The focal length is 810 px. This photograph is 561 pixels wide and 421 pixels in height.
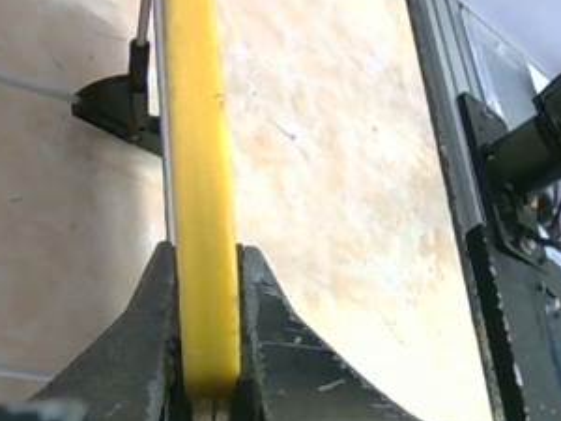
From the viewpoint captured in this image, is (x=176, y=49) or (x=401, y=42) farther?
(x=401, y=42)

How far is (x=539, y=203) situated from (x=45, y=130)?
0.518 meters

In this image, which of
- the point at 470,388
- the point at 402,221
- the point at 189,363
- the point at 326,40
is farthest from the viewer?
the point at 326,40

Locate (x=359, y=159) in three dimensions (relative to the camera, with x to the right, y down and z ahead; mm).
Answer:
(59, -39, 621)

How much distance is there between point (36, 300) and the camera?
34.2cm

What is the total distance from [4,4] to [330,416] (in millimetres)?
405

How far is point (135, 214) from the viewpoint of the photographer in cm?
41.2

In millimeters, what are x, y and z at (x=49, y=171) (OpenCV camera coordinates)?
(-113, -19, 386)

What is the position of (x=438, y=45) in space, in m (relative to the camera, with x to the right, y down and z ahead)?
(0.161, -0.170, 0.840)

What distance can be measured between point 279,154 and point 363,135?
119mm

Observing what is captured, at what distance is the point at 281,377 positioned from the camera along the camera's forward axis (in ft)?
0.285

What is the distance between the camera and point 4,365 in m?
0.316

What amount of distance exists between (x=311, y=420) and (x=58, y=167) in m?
0.338

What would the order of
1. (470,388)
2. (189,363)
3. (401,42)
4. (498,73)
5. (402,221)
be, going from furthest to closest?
(498,73) > (401,42) > (402,221) > (470,388) > (189,363)

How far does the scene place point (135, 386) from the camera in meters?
0.083

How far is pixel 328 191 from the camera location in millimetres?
564

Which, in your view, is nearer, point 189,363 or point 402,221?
point 189,363

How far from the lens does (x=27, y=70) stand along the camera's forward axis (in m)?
0.412

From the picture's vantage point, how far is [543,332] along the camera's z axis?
0.673m

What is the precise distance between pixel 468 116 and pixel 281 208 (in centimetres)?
32.9

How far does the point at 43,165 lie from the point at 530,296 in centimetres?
45.0

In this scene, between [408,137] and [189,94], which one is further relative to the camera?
[408,137]

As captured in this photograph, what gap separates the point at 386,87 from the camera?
0.725 metres
